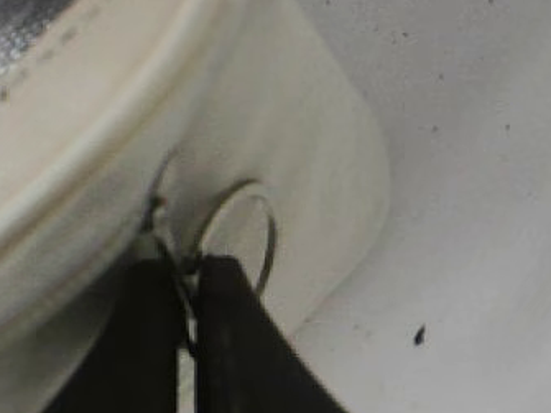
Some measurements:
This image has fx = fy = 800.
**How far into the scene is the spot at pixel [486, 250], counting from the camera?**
192 millimeters

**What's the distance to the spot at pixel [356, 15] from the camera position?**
209 millimeters

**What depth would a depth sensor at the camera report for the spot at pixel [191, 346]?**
109 millimeters

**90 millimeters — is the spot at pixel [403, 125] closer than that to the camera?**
nope

